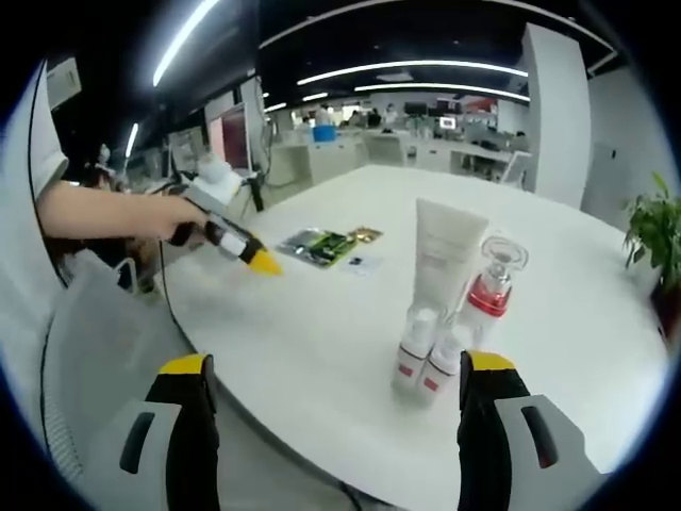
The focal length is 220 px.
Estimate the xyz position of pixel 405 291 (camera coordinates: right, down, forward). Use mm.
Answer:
(112, 56, 351)

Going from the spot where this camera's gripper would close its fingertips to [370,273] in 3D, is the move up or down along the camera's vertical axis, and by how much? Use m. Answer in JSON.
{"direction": "up", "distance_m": 0.026}

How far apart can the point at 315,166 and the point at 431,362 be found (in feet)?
10.22

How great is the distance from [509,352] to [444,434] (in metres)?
0.15

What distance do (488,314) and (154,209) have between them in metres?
0.39

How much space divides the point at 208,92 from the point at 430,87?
190.03 inches

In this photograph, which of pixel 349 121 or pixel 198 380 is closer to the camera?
pixel 198 380

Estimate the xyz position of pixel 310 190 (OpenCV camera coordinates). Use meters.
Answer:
(-0.108, -0.269, 0.878)

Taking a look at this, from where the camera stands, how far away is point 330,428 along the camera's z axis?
0.608ft

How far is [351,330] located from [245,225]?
0.51 m

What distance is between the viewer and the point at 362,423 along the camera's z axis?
18.7cm

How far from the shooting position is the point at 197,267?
1.570 feet

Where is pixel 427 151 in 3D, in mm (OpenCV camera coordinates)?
(959, -1115, 2070)

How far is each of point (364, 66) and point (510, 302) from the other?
5034 mm

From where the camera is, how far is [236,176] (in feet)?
0.97

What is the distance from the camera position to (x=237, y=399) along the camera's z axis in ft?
0.71

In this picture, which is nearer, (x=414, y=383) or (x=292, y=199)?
(x=414, y=383)

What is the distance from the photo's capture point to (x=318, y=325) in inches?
12.32

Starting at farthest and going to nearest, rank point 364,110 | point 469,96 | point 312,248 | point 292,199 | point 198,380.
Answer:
1. point 364,110
2. point 469,96
3. point 292,199
4. point 312,248
5. point 198,380

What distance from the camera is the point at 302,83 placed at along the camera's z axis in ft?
13.05

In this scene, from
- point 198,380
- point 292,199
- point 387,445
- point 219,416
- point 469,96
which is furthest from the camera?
point 469,96

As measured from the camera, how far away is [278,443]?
172 mm

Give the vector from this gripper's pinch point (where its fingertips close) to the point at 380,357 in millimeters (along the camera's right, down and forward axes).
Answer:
(43, 69, 129)

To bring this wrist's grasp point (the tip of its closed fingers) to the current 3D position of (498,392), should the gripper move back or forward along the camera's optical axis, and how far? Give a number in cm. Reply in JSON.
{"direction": "back", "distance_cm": 7.1}

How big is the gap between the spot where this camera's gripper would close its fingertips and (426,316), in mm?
62

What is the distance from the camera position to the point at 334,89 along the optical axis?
407.7 centimetres

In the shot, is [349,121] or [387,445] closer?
[387,445]
